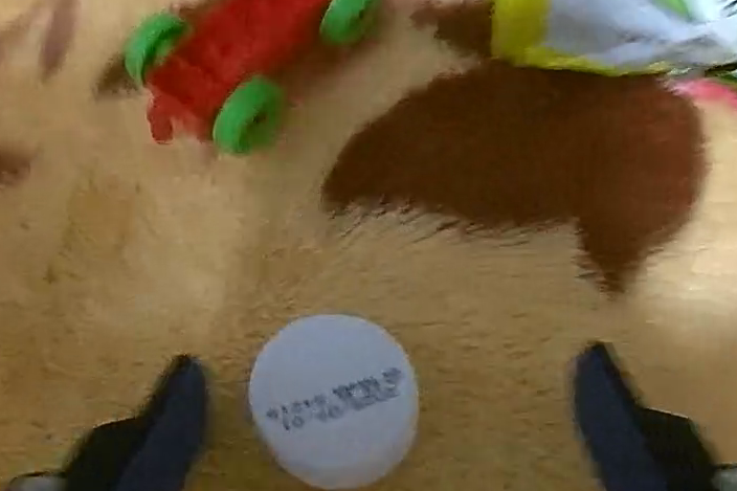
**Question:** If the arm must approach the toy car from the side without crossing over the pouch in the image, should it come from the right or left?
**Answer:** left

**Question:** To avoid crossing, the arm entering from the image's right edge should take which object, the pouch or the cap located at (333, 400)?
**Answer:** the pouch

